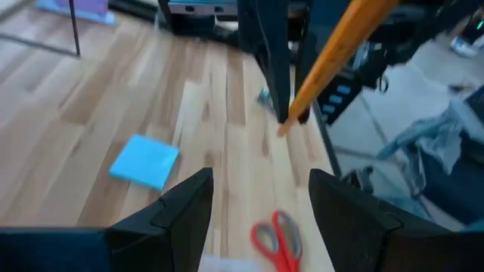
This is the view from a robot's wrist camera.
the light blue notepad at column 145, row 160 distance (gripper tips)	0.304 metres.
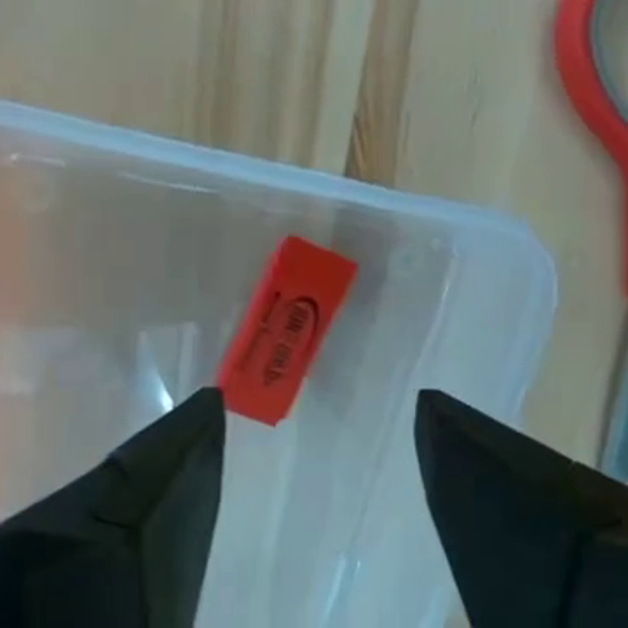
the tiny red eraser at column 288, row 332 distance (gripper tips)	0.039 metres.
